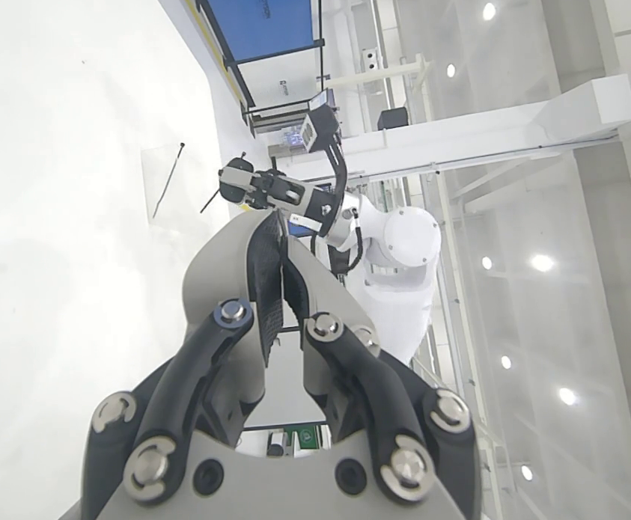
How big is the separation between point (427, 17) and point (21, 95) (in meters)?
5.282

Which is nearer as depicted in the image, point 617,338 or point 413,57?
point 617,338

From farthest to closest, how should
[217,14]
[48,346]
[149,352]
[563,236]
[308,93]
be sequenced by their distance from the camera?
1. [308,93]
2. [563,236]
3. [217,14]
4. [149,352]
5. [48,346]

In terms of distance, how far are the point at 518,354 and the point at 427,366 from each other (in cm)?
155.3

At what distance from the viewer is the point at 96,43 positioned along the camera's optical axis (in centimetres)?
31.1

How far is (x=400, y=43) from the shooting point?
4623 mm

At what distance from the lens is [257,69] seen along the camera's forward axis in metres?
3.205

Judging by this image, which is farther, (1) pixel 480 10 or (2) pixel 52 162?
(1) pixel 480 10

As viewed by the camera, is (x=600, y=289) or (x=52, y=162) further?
(x=600, y=289)

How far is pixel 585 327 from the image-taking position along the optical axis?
321.0cm

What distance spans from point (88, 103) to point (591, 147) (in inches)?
145.03

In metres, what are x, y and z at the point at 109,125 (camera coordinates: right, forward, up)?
(-0.215, 0.325, 0.140)

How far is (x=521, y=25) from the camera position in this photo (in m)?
3.074

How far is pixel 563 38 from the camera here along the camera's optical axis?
279.5 cm

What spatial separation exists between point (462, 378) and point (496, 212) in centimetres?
234.7

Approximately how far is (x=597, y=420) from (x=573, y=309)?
94.9 centimetres

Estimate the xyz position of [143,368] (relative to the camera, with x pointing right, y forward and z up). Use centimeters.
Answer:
(-17.7, 34.1, -11.2)

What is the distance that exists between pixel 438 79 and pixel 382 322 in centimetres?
483.3

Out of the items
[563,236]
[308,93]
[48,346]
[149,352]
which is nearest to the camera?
[48,346]

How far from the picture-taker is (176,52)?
1.715ft

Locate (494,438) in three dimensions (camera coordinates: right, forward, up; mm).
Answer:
(2239, 4713, -2244)

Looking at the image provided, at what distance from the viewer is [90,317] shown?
0.272 meters

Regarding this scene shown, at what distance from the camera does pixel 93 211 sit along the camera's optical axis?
288 mm
